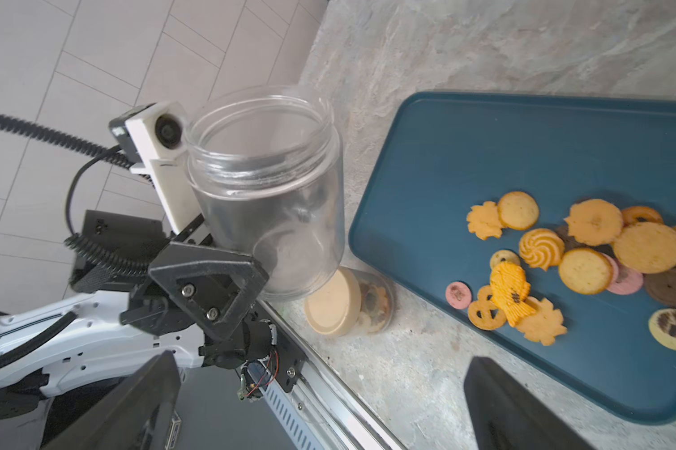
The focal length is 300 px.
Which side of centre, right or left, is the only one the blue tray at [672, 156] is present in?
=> Right.
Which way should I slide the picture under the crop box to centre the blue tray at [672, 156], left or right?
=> Left.
